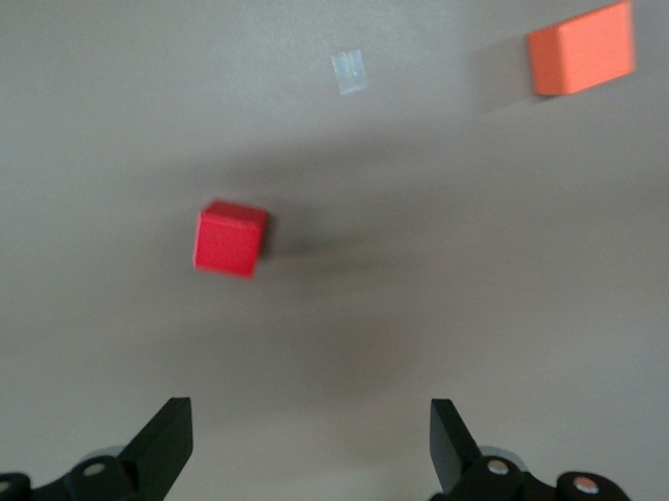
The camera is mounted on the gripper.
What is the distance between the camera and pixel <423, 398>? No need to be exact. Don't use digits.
forty-six centimetres
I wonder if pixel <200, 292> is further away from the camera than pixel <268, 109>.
yes
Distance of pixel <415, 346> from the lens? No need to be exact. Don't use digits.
forty-three centimetres
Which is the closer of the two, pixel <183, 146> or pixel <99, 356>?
pixel <183, 146>
